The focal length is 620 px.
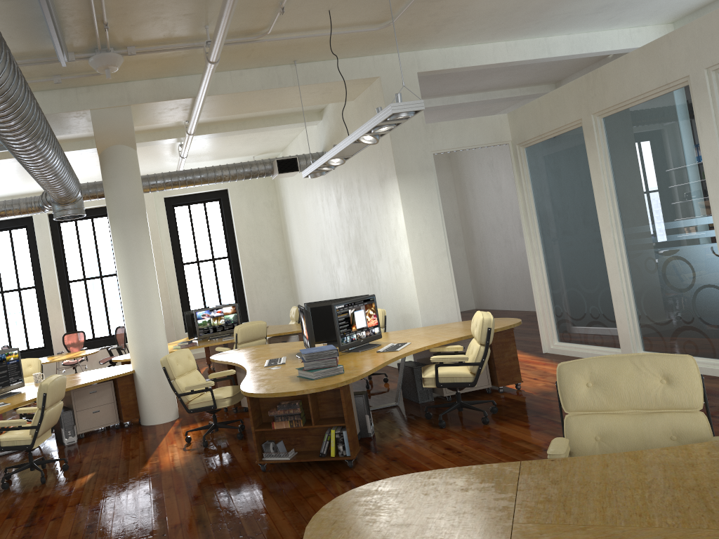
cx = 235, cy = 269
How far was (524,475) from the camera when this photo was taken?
8.17ft

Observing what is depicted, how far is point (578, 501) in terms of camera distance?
7.14ft

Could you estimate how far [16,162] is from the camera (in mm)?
10645

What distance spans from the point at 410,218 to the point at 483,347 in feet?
10.1

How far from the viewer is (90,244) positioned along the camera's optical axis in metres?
21.3

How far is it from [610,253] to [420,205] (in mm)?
2337

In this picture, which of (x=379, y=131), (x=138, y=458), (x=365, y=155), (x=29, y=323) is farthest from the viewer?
(x=29, y=323)

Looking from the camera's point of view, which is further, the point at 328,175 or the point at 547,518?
the point at 328,175

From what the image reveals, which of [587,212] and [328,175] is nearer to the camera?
[587,212]

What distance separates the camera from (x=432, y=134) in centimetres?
859

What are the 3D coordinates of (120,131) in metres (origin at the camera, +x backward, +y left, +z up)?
(-8.09, 1.49, 1.79)

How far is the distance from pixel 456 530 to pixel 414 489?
0.43 meters

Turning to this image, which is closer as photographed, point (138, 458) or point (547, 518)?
point (547, 518)

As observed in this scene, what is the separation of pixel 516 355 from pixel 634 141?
2.66 metres

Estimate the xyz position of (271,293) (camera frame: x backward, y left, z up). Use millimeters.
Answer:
(-15213, -886, -592)

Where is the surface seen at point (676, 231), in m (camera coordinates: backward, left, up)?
(-6.45, -4.57, 0.40)

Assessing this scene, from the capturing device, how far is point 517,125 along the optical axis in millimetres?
8601

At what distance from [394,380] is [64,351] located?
27.9ft

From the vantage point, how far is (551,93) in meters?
7.83

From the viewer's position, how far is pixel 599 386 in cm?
311

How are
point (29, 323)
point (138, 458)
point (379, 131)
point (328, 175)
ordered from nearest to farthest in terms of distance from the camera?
1. point (379, 131)
2. point (138, 458)
3. point (328, 175)
4. point (29, 323)

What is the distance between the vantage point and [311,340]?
21.9 feet

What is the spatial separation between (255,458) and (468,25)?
6009mm
